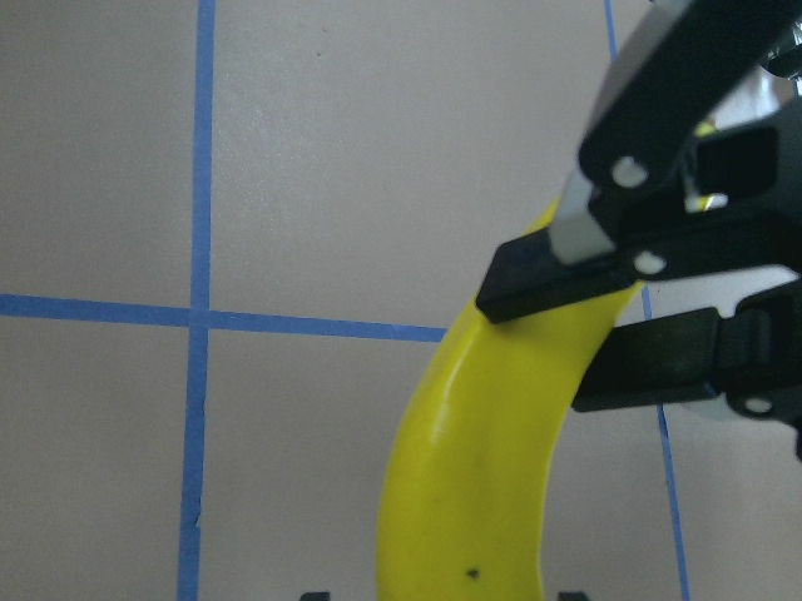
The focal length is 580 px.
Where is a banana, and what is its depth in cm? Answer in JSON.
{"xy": [464, 495], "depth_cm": 13.2}
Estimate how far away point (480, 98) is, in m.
0.467
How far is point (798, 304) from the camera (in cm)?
12.1
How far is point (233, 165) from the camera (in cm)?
34.0
